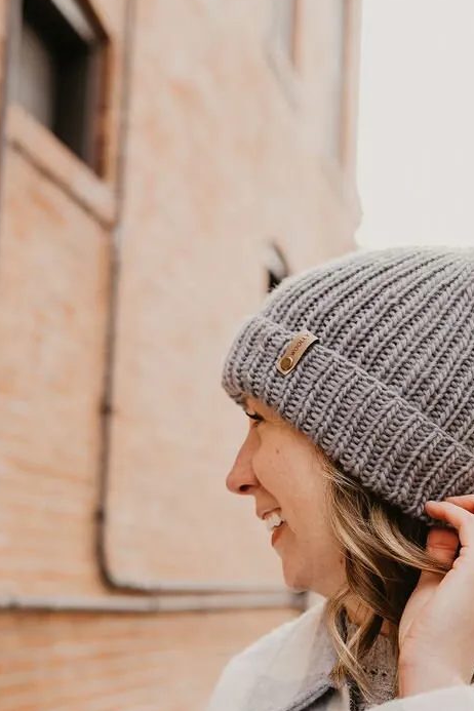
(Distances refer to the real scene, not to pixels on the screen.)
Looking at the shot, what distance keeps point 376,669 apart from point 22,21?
14.1 ft

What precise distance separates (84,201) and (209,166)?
1.87 metres

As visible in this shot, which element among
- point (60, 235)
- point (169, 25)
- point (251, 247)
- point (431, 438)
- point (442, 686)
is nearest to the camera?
point (442, 686)

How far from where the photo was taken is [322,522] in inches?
54.6

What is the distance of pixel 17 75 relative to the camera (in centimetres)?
473

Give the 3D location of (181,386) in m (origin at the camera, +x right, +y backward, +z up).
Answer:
(-0.34, -5.87, -0.20)

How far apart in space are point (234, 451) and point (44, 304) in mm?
2780

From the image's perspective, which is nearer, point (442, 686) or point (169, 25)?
point (442, 686)

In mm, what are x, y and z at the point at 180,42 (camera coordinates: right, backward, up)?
(-331, -6064, 1878)

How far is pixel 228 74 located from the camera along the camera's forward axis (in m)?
6.89

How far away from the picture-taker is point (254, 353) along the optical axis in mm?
1466

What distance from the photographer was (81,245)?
4.76 meters

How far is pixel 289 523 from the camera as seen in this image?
1431 millimetres

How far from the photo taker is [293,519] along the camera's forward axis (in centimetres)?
142

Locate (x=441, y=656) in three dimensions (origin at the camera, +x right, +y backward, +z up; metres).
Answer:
(0.25, -1.07, -0.36)

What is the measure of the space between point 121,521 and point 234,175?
2.99 metres

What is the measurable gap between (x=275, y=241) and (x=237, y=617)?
3.11m

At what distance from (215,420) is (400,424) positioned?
513cm

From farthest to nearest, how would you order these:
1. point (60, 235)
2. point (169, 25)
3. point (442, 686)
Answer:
point (169, 25)
point (60, 235)
point (442, 686)

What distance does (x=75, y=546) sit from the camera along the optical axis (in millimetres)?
4491

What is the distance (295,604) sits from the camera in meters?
8.00

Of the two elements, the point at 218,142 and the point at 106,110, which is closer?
the point at 106,110

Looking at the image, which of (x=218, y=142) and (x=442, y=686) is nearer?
(x=442, y=686)
